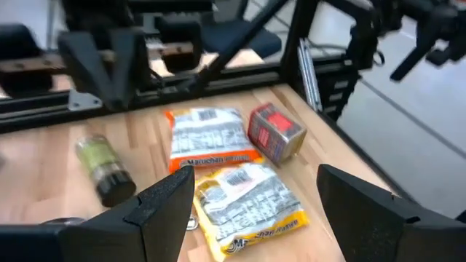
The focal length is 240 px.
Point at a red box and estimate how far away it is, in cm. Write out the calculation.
Position in the image: (275, 132)
Edge pixels: (250, 116), (297, 151)
Size in pixels = √((297 − 250)² + (151 − 116)²) = 59 px
True size ≈ 9.3 cm
Depth = focal length × true size ÷ size in pixels = 240 × 9.3 ÷ 59 = 37.8 cm
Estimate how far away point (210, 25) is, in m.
1.499
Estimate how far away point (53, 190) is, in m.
0.314
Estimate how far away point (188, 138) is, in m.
0.366
